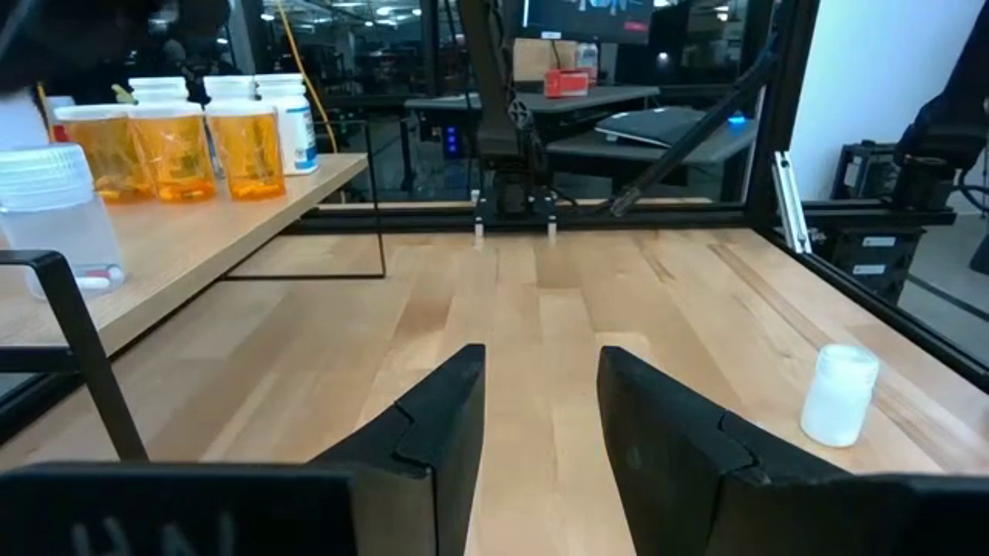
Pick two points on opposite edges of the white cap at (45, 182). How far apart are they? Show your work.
Real span ≈ 2.8 cm
Opposite edges: (41, 147), (48, 207)
Span in pixels = √((48 - 41)² + (207 - 147)²) = 60 px
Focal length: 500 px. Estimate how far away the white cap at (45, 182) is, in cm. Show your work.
Depth = focal length · real span / span in pixels = 500 · 2.8 / 60 = 23.3 cm
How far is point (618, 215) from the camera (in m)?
0.727
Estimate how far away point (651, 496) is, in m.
0.077
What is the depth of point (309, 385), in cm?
40.1
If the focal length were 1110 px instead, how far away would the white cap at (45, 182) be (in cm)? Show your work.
Depth = focal length · real span / span in pixels = 1110 · 2.8 / 60 = 51.8 cm
